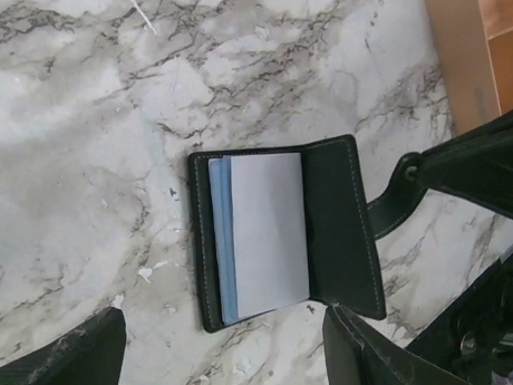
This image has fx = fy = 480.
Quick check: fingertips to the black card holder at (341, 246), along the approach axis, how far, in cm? 10.7 centimeters.
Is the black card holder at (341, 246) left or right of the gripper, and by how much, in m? Right: 0.062 meters.
